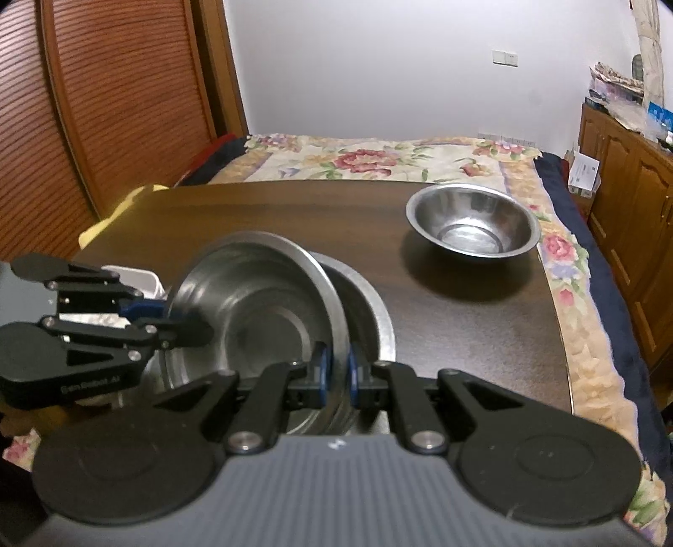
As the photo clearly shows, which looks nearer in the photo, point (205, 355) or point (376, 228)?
point (205, 355)

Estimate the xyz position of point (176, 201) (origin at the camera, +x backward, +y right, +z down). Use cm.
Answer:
(-48.9, -28.7, -13.3)

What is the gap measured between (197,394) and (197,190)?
51.4 cm

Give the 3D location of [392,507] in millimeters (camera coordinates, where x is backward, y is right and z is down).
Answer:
(-38, 8, 35)

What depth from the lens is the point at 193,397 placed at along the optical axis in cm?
8.1

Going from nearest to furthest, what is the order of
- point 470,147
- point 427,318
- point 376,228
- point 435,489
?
point 435,489 → point 427,318 → point 376,228 → point 470,147

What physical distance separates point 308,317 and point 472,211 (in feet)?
0.790

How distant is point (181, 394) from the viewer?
7.8 cm

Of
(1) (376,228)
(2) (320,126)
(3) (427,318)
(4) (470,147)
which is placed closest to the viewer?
(3) (427,318)

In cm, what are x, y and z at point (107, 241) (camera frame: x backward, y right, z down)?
(-42.6, -39.8, -6.1)

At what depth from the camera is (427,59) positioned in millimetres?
1600

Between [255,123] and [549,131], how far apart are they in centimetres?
225.6

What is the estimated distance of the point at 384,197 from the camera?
1.283ft

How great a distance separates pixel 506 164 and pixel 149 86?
145.6cm

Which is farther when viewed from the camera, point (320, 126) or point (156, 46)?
point (320, 126)

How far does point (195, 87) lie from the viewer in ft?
3.651

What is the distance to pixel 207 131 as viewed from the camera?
1273mm

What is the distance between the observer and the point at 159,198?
1.702ft

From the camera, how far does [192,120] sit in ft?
3.822

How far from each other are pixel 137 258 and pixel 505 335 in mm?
441

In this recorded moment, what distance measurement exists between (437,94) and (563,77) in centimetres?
92.9

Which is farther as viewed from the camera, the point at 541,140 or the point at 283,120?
the point at 283,120

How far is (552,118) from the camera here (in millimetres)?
1537
